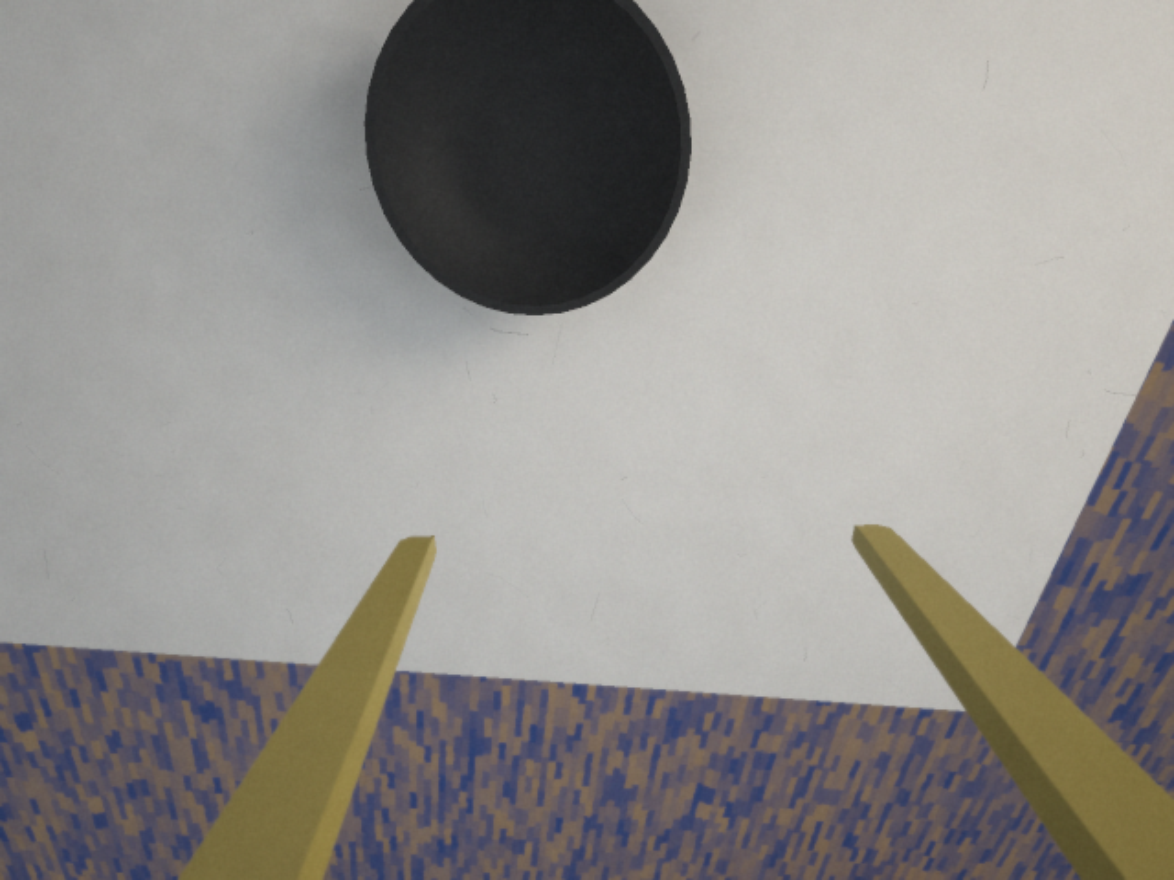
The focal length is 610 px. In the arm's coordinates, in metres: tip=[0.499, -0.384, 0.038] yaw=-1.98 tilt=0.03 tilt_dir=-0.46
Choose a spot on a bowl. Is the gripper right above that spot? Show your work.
Bowl: pixel (529, 147)
Going straight down, the gripper lands at: (612, 359)
Error right in the image ~ -0.026 m
Error up in the image ~ 0.070 m
Image right, in the arm's axes = (cos(yaw), sin(yaw)) = (cos(-1.98), sin(-1.98)) = (-0.398, -0.917)
Image up, in the arm's axes = (-sin(yaw), cos(yaw)) = (0.917, -0.398)
Move = error right * image right + error up * image up = -0.026 * (-0.398, -0.917) + 0.070 * (0.917, -0.398) = (0.075, -0.004) m
New position = tip + move = (0.499, -0.384) + (0.075, -0.004) = (0.574, -0.388) m
Length of the move = sqrt(0.075**2 + (-0.004)**2) = 0.075 m
Lined up (within 0.02 m)? 0.075 >= 0.02, so no
